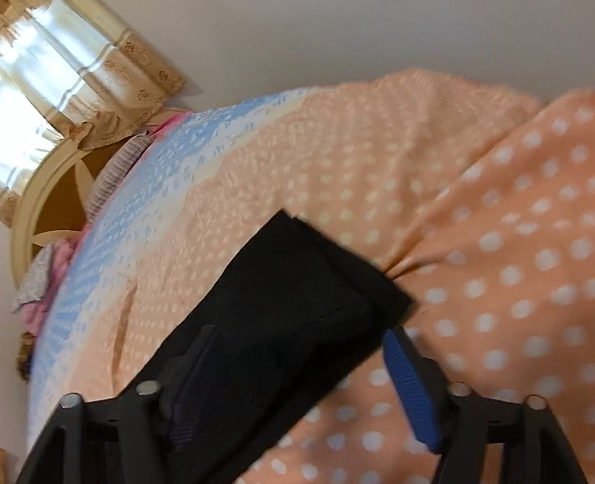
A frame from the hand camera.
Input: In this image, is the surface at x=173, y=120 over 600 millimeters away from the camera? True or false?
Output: True
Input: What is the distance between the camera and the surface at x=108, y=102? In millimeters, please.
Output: Approximately 1369 millimeters
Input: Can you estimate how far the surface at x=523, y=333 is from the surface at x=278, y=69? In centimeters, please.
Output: Approximately 172.3 centimeters
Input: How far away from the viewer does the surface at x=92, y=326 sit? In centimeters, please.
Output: Approximately 48.3 centimeters
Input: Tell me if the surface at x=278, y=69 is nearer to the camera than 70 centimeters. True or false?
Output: False
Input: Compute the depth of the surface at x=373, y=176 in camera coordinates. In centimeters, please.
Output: Approximately 21.6 centimeters
